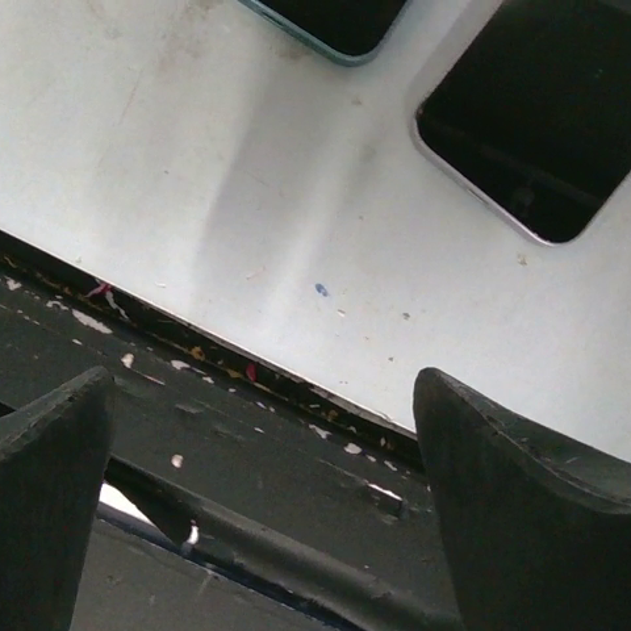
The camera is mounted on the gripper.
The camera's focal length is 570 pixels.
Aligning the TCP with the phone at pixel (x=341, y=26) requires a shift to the right.
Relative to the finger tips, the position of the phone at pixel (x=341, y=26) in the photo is higher.
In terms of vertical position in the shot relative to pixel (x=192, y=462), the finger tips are further up.
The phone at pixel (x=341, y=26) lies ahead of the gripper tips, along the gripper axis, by 11cm.
